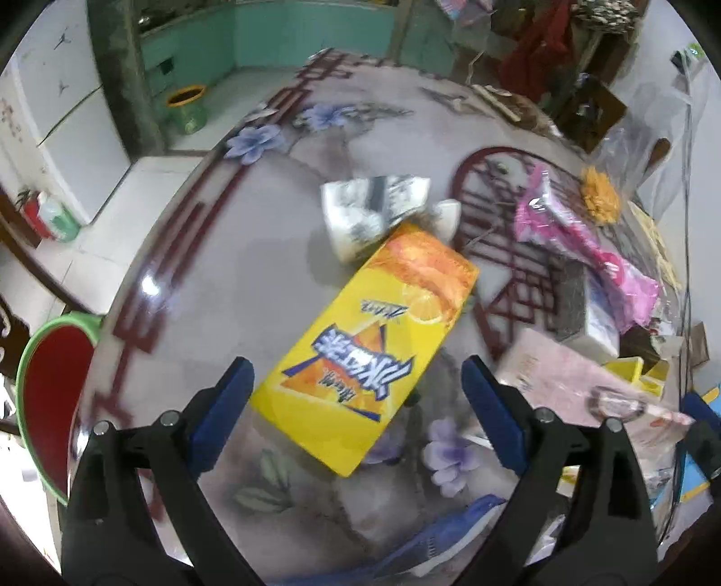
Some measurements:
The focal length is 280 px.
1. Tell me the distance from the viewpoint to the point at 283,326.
16.0 centimetres
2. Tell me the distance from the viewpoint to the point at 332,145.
24.7 centimetres
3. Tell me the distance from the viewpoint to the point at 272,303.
16.6 centimetres
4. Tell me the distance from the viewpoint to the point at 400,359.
12.2 centimetres
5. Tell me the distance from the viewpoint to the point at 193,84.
140.0 centimetres
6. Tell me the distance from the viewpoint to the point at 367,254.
16.4 centimetres
